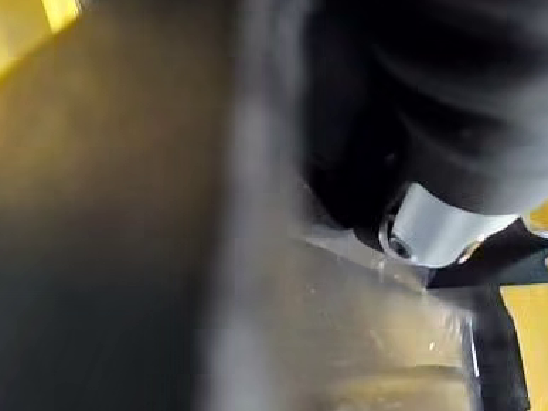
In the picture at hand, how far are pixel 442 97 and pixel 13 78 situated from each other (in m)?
0.075

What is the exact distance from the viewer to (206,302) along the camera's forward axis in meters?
0.068

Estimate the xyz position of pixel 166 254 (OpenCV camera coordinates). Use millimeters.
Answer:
(-16, 7, 64)

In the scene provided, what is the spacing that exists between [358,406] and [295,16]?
0.100 m

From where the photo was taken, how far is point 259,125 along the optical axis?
7.8 cm

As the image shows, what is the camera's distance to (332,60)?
75mm

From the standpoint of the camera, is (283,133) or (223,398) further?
(283,133)

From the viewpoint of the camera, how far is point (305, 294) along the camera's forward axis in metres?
0.107

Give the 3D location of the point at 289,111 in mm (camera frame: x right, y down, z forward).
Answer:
(3, -17, 84)

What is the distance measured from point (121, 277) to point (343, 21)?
0.171ft

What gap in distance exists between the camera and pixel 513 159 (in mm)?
72

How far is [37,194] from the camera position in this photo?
0.075 m

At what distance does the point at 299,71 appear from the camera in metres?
0.076

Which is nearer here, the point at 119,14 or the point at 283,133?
the point at 119,14

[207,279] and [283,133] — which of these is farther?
[283,133]

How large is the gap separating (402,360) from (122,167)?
0.085 metres

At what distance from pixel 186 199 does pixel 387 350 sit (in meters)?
0.072

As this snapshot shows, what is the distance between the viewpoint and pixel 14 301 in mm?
69

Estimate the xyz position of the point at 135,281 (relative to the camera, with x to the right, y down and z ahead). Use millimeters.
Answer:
(-21, 11, 64)

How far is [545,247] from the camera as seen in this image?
107 mm
